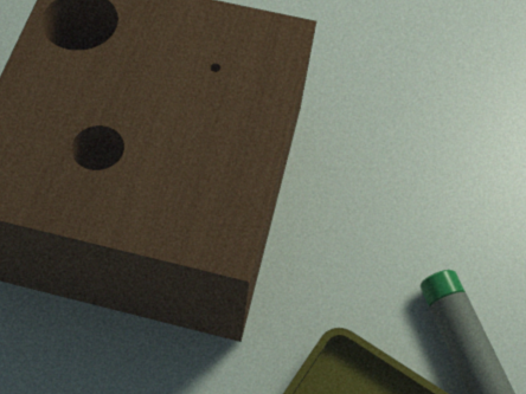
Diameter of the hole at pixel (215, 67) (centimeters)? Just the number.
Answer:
0.4
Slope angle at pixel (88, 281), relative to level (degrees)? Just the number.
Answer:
90
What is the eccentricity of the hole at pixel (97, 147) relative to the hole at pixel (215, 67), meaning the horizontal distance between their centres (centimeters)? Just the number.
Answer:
6.0
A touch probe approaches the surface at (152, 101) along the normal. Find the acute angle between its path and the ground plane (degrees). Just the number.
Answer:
90
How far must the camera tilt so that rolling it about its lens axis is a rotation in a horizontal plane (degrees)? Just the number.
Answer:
29
